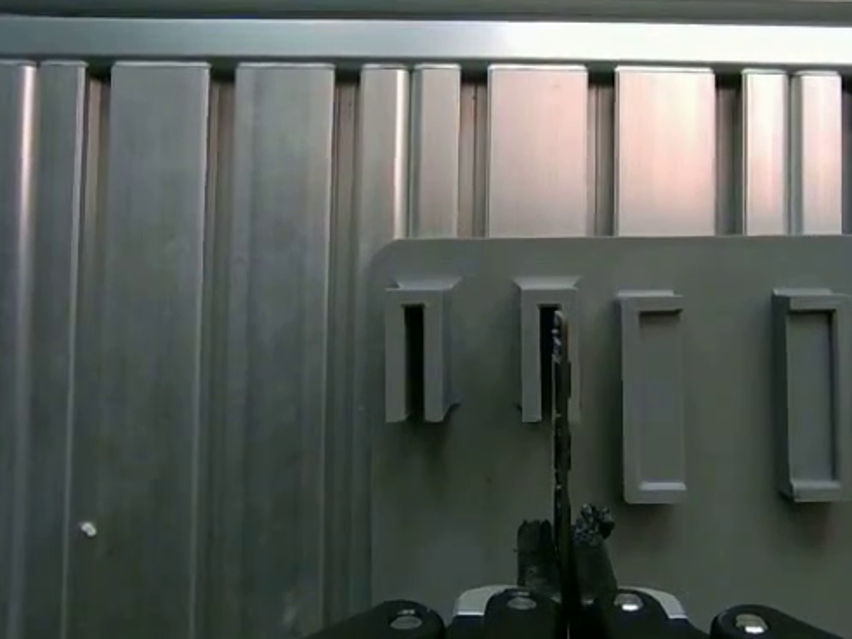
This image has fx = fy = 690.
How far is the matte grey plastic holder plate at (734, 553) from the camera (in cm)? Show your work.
Real span ≈ 11.1 cm
Edges: (708, 239), (712, 614)
Span in pixels = sqrt((712 - 708)^2 + (614 - 239)^2) = 375 px
Distance = focal length * real span / span in pixels = 690 * 11.1 / 375 = 20.4 cm
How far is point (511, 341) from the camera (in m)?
0.203
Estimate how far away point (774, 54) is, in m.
0.212
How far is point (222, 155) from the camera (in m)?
0.215
